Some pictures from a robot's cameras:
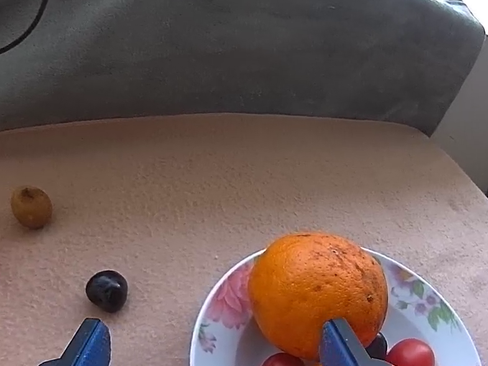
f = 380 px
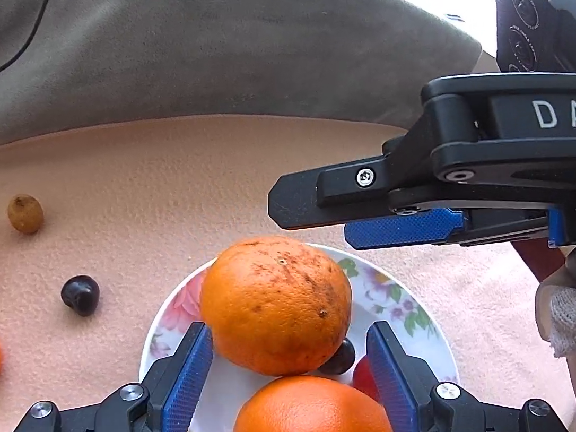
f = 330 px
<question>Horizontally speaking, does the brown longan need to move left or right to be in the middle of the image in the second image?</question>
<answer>Right.</answer>
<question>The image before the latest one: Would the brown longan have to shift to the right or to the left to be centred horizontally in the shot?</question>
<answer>Right.</answer>
